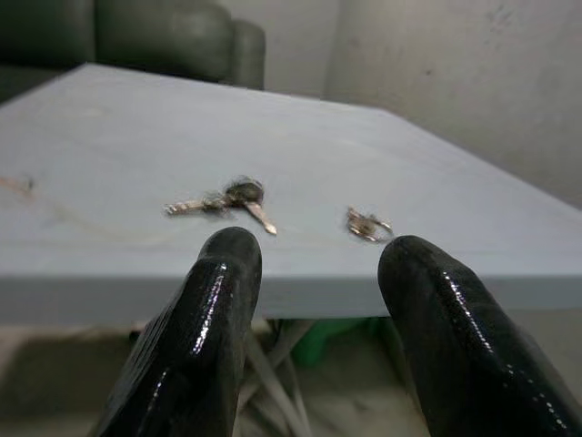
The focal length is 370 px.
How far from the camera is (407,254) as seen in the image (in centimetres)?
8.7

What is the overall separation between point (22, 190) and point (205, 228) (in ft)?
0.493

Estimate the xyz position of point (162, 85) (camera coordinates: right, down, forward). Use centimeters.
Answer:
(-28.2, -27.8, 79.5)

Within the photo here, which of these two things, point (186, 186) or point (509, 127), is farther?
point (509, 127)

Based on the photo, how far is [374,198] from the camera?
0.434 meters

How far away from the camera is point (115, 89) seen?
27.18 inches

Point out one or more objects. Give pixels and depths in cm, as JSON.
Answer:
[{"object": "keys", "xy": [228, 196], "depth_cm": 34.5}]

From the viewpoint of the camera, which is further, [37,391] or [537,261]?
[37,391]

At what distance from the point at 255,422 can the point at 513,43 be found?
3.532 feet

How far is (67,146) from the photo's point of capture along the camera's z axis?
1.312 ft

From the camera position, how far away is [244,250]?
3.36 inches

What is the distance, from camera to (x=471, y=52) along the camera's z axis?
0.928 m

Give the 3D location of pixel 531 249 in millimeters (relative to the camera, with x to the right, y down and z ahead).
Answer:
(252, 38, 390)

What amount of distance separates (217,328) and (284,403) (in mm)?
695

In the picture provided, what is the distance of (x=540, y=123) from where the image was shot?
2.689 ft

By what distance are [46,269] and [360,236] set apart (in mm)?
242

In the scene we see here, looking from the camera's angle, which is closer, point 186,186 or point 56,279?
point 56,279

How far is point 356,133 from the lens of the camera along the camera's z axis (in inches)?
30.02
